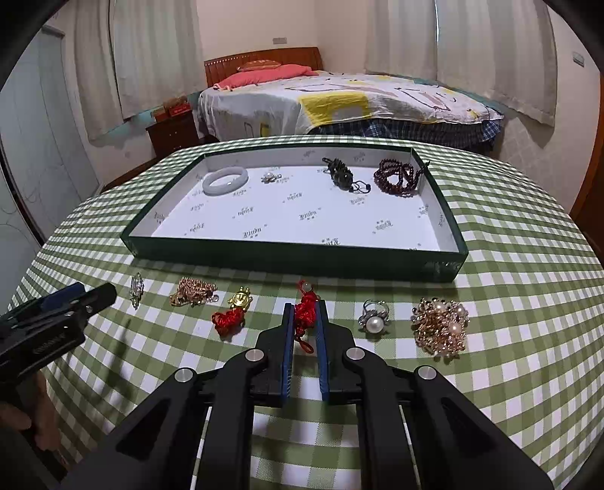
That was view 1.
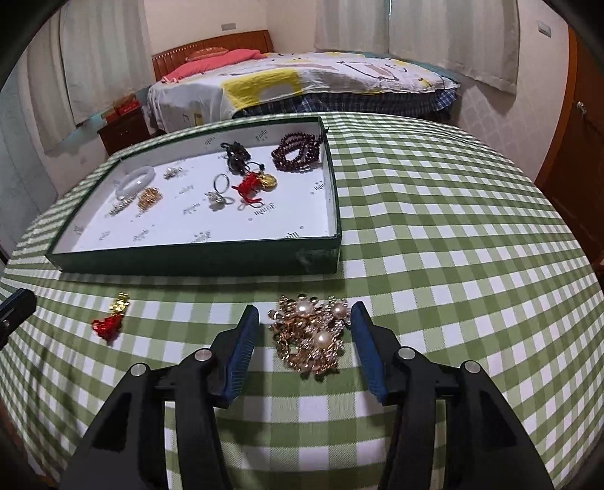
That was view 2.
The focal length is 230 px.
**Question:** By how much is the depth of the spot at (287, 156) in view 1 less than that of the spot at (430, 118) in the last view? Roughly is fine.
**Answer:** 28 in

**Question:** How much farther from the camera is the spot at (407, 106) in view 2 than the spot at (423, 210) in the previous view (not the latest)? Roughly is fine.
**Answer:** 24 in

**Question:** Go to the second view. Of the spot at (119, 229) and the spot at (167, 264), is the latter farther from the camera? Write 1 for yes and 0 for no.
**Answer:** 0

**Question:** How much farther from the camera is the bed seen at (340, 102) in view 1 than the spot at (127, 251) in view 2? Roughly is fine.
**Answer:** 15 in

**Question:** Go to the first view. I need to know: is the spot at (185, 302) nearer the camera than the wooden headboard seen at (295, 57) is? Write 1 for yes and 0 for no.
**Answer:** 1

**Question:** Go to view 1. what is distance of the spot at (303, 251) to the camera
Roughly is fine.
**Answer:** 6 in

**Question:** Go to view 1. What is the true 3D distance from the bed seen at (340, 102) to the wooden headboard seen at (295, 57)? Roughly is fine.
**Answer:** 95 in

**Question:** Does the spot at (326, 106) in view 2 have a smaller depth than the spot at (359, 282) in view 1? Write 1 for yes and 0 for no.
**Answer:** 0

